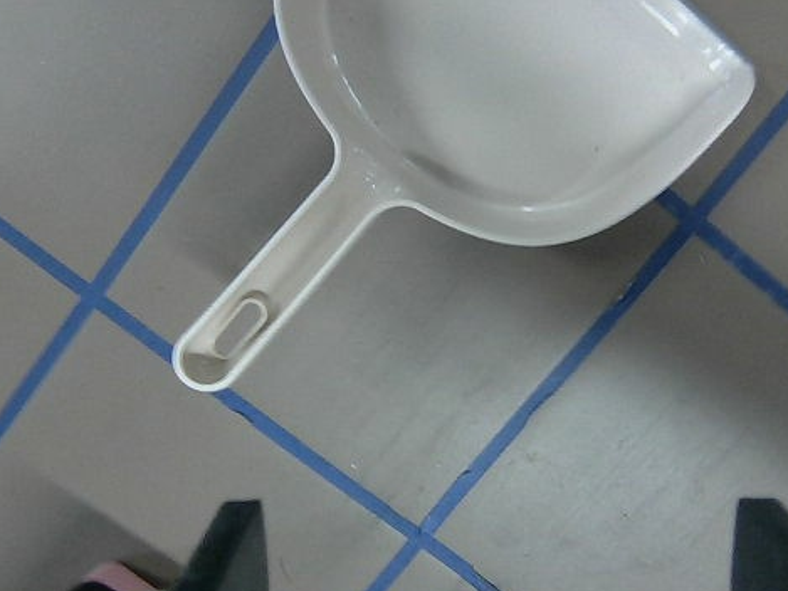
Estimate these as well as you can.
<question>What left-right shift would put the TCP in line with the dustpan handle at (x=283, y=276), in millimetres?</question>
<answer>left 92 millimetres</answer>
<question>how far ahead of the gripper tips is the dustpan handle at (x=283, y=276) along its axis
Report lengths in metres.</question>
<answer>0.216 metres</answer>
